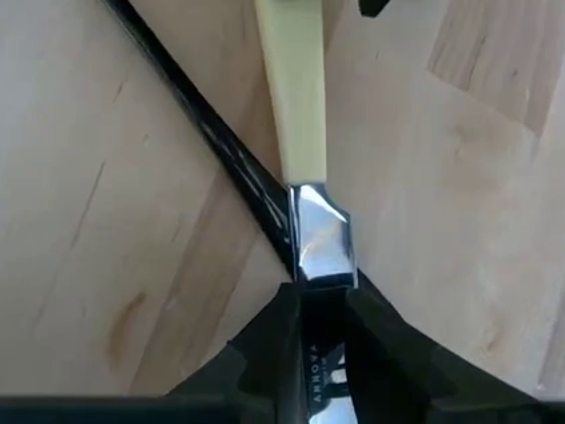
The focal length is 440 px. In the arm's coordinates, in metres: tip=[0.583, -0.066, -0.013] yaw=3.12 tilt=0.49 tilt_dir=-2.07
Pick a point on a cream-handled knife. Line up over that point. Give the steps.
Cream-handled knife: pixel (295, 109)
Spot straight below the gripper: (323, 308)
Offset right in the image ≈ -0.013 m
Offset up in the image ≈ 0.043 m
Image right, in the arm's axes = (cos(yaw), sin(yaw)) = (cos(3.12), sin(3.12)) = (-1.000, 0.022)
Image up, in the arm's axes = (-sin(yaw), cos(yaw)) = (-0.022, -1.000)
Move = offset right · image right + offset up · image up = -0.013 · (-1.000, 0.022) + 0.043 · (-0.022, -1.000) = (0.012, -0.043) m
Goal = tip + move = (0.583, -0.066) + (0.012, -0.043) = (0.595, -0.109) m
Distance to move = √(0.012² + (-0.043)²) = 0.045 m
Lined up before the move (within 0.02 m)? 0.045 ≥ 0.02, so no
